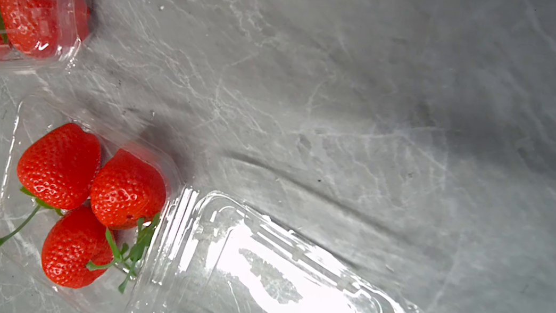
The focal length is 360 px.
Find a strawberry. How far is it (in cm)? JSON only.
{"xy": [127, 191], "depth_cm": 17.3}
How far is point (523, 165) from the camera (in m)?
0.139
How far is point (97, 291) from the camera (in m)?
0.233
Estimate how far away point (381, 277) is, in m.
0.166
